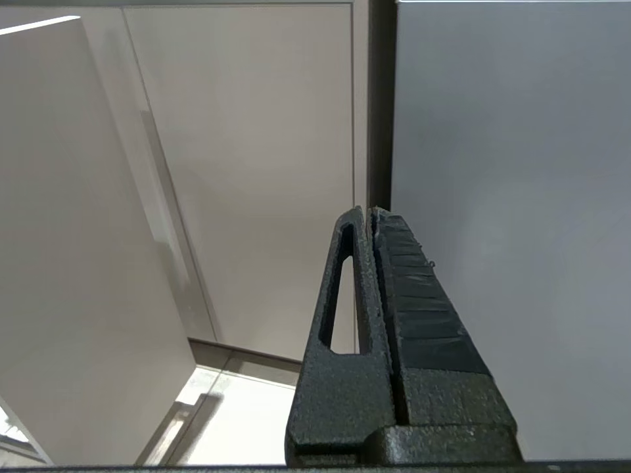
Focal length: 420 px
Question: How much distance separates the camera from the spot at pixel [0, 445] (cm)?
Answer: approx. 74.6 cm

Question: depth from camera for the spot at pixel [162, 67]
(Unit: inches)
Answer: approx. 23.1 in

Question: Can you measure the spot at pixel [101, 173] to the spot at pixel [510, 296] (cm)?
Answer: approx. 55.3 cm

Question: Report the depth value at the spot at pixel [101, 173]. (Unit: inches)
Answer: approx. 22.1 in

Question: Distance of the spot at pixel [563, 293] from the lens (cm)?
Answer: approx. 49.0 cm

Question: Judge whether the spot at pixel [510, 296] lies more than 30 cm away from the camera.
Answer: yep

